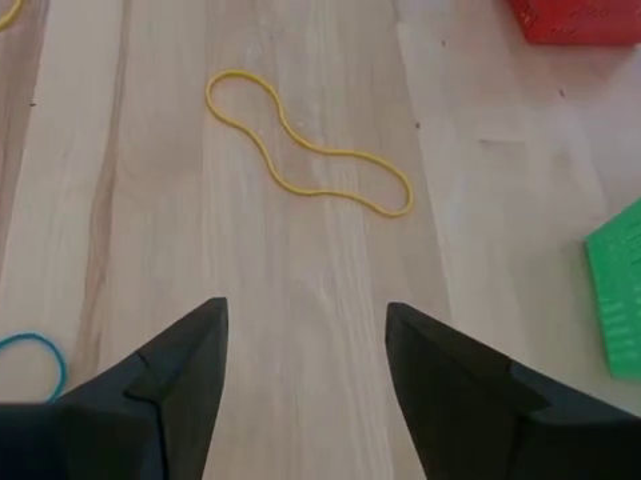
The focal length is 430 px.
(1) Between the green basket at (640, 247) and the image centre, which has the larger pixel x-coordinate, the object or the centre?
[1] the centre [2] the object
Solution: 2
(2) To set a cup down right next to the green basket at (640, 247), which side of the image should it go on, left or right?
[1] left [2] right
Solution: 2
